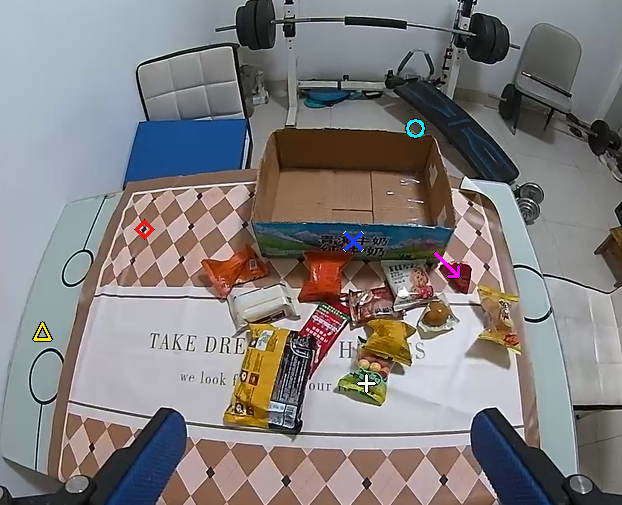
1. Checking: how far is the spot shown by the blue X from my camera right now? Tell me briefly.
Somewhere near 0.576 m.
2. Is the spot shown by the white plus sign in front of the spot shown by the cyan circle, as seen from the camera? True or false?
True.
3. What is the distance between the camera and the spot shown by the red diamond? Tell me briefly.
That's 0.711 m.
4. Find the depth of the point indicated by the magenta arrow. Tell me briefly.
It's roughly 0.584 m from the lens.
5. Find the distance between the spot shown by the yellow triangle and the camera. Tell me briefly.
Maybe 0.587 m.
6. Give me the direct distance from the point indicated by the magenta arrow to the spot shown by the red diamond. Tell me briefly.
Approximately 0.652 m.
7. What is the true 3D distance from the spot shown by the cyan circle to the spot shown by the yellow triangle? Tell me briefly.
Around 2.164 m, point to point.
